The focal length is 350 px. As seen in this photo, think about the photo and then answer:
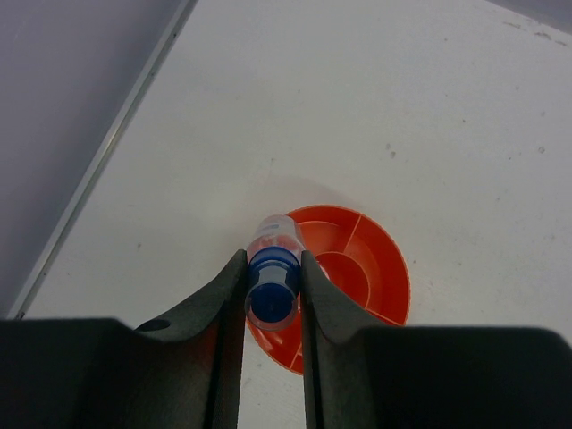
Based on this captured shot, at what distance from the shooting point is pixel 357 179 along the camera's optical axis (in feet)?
1.362

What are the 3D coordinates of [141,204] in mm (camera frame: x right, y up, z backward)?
(-178, 15, -412)

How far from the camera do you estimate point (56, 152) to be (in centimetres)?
39.7

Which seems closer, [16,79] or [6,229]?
[16,79]

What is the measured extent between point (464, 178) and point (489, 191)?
0.109 feet

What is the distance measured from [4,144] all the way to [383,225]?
0.401 m

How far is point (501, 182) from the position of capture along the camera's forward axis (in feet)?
1.357

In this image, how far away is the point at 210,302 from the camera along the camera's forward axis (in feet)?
0.301

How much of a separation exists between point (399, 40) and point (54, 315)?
1.748 feet

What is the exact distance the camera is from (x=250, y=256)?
14.1 centimetres

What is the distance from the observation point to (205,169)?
16.46 inches

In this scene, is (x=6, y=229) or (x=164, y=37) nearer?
(x=6, y=229)

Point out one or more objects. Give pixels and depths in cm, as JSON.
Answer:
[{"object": "round orange tub", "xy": [375, 268], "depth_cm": 32.2}, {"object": "blue-capped bottle", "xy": [274, 273], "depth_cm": 12.4}]

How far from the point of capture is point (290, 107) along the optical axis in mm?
429

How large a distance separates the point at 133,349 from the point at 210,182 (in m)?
0.385

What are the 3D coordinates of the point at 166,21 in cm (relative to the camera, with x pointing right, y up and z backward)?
(-16.6, 26.0, -45.8)

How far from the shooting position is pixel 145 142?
0.424m

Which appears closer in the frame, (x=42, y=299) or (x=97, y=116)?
(x=42, y=299)
